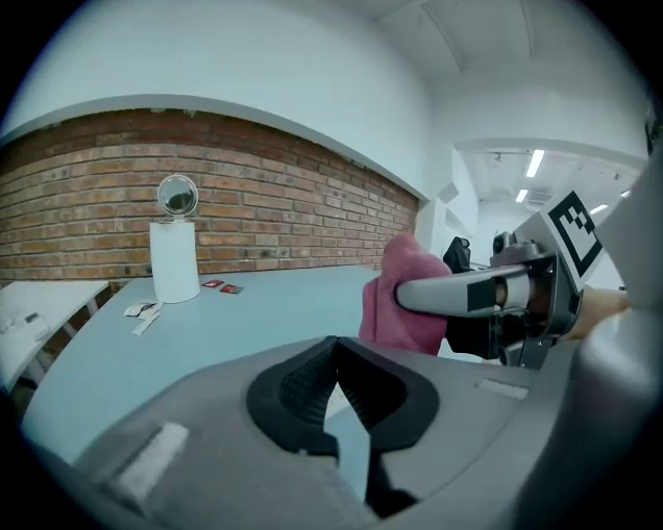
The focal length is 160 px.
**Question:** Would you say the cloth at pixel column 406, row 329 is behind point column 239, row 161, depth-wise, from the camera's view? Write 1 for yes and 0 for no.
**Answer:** 0

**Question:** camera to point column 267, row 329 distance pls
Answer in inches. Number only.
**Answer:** 12.5

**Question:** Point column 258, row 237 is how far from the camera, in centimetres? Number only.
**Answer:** 66.2

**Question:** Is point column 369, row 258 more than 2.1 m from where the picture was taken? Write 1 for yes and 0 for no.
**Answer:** 0

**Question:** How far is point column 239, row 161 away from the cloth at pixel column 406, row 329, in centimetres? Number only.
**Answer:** 78.1

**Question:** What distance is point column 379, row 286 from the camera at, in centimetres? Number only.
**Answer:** 14.2

